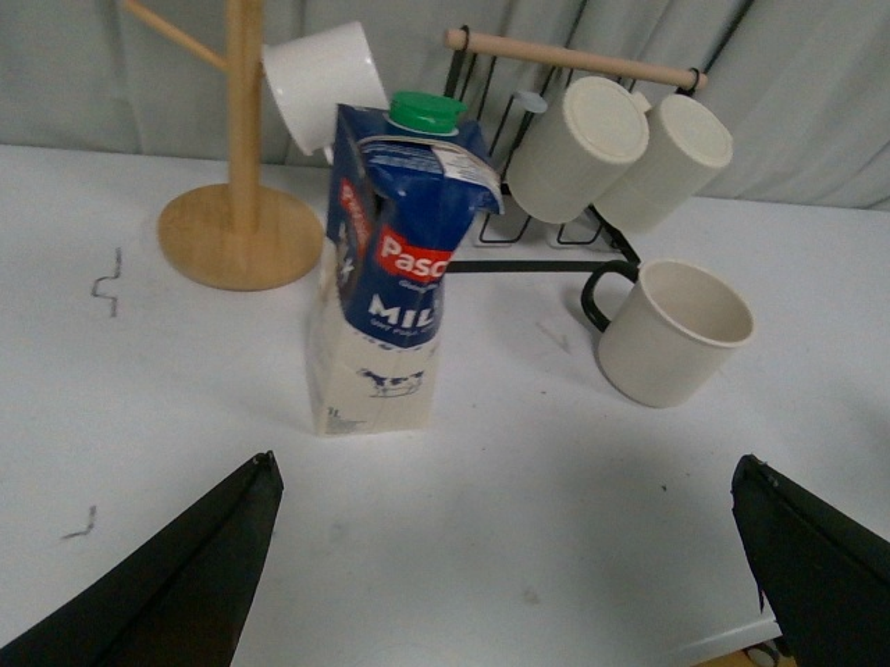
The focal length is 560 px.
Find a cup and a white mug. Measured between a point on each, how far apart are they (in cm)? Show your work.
Cup: pixel (659, 350), depth: about 39.2 cm
White mug: pixel (591, 135), depth: about 39.4 cm
Gap across the image: about 16.1 cm
Depth gap = 39.4 - 39.2 = 0.2 cm
Total distance = sqrt(gap across the image^2 + depth gap^2) = sqrt(16.1^2 + 0.2^2) = 16.1 cm
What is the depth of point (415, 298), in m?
0.23
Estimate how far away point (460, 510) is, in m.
0.34
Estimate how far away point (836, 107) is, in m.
0.64
